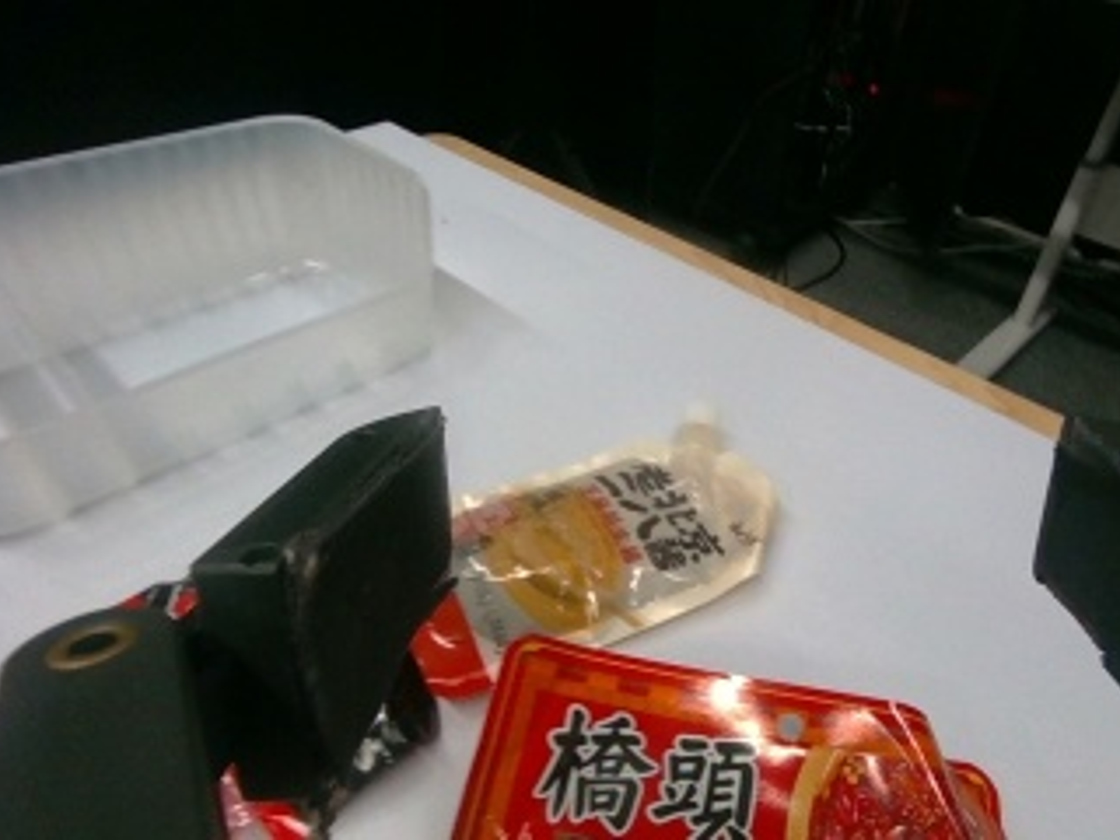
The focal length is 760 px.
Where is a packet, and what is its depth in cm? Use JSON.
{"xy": [635, 747], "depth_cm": 23.4}
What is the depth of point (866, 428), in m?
0.398
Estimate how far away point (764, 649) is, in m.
0.290
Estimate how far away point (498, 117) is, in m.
1.561
